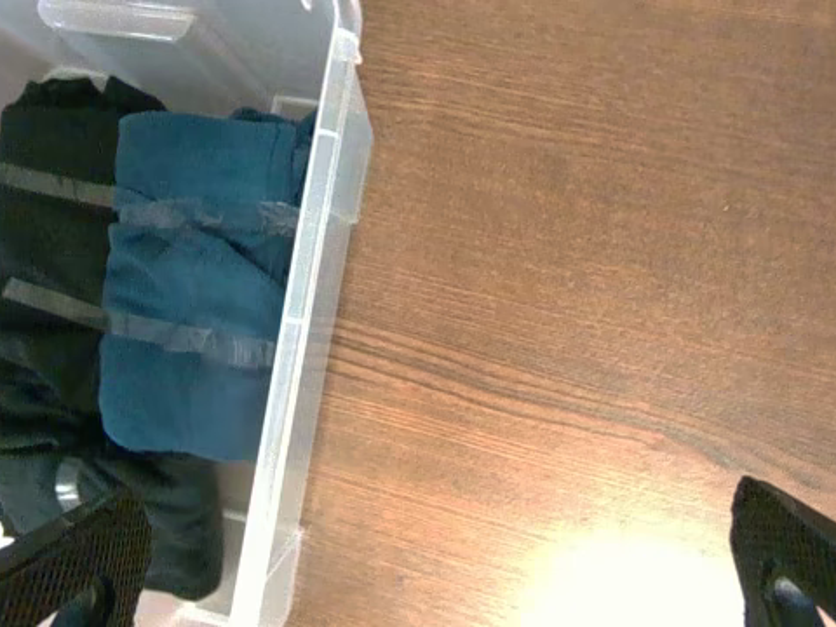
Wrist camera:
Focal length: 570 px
Is the tool tip left of the container at column 220, row 54? Reply YES or NO. Answer: NO
Camera frame question: should the TCP go up or down to point at the container at column 220, row 54? Answer: up
How far left or right of the fingertips is the black garment at column 14, row 356? [cm] Answer: 23.6 cm to the left
Along the approach direction, how far must the gripper still advance to reach the container at column 220, row 54? [cm] Answer: 26.6 cm
